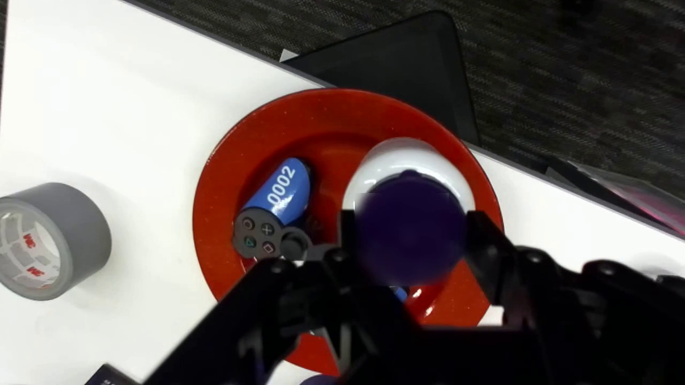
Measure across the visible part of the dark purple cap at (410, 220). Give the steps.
True span ≈ 4.8 cm
Endpoints: (410, 170), (410, 285)
Span in pixels = 285 - 170 = 115 px
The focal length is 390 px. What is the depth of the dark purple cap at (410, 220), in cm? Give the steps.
Depth = focal length · true span / span in pixels = 390 · 4.8 / 115 = 16.3 cm
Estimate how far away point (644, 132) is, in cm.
98.4
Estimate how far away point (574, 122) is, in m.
1.001
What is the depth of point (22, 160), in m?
0.383
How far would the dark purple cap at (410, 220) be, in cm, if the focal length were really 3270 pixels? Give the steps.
Depth = focal length · true span / span in pixels = 3270 · 4.8 / 115 = 136.5 cm
